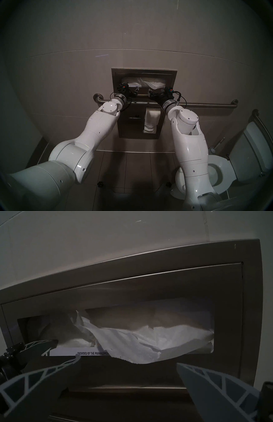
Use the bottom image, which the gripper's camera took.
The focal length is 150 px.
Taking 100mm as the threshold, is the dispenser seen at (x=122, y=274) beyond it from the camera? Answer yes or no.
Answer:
Yes
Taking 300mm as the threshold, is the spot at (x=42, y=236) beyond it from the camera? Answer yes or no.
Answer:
No
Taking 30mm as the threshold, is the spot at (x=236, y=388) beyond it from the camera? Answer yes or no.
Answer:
Yes
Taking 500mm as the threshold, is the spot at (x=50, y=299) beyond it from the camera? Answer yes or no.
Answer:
No
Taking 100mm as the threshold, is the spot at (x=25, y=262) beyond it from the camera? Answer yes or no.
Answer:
Yes
